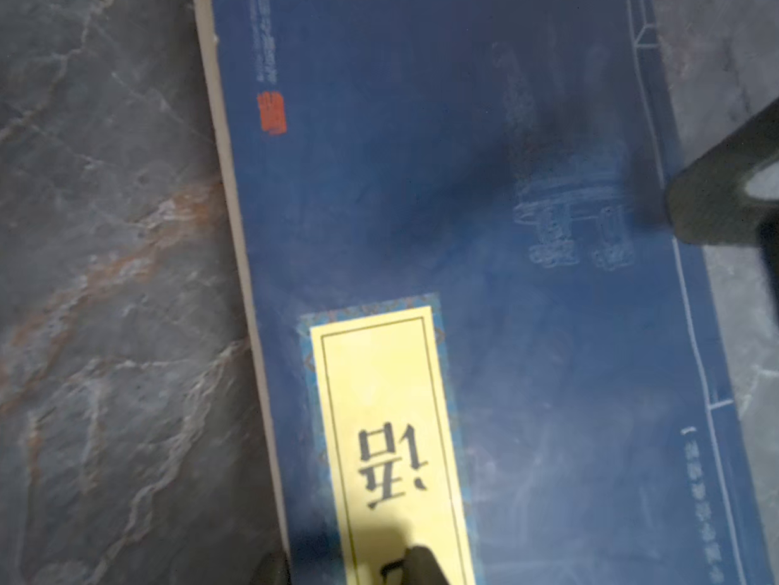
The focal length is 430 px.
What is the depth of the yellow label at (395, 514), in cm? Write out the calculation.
Physical size ~ 2.9 cm
Edges: (339, 524), (461, 504)
Size in the image = sqrt((461 - 339)**2 + (524 - 504)**2) = 124 px
Distance = focal length * physical size / size in the image = 430 * 2.9 / 124 = 10.1 cm
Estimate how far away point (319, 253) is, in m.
0.10
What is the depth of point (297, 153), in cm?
9.7
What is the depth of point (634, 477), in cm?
11.1
